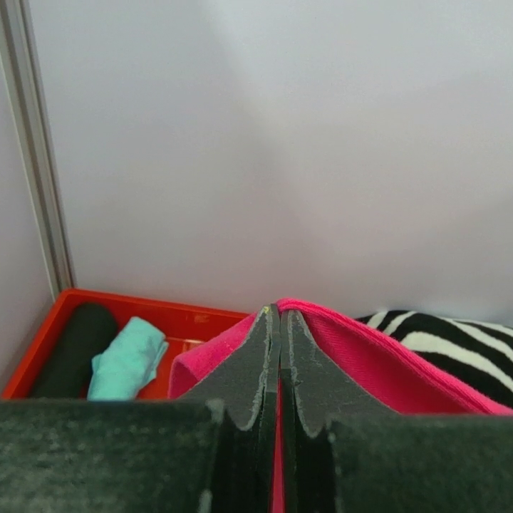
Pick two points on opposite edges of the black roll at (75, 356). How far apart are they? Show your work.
Actual span ≈ 6.7 cm
Opposite edges: (54, 345), (91, 365)
Apparent span = √((91 − 54)² + (365 − 345)²) = 42 px
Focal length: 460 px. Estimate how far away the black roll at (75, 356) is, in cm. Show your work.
Distance = focal length × actual span ÷ apparent span = 460 × 6.7 ÷ 42 = 73.4 cm
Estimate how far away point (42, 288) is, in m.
0.764
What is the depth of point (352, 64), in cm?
55.7
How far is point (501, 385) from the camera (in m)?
0.676
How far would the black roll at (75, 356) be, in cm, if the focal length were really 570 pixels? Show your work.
Distance = focal length × actual span ÷ apparent span = 570 × 6.7 ÷ 42 = 90.9 cm
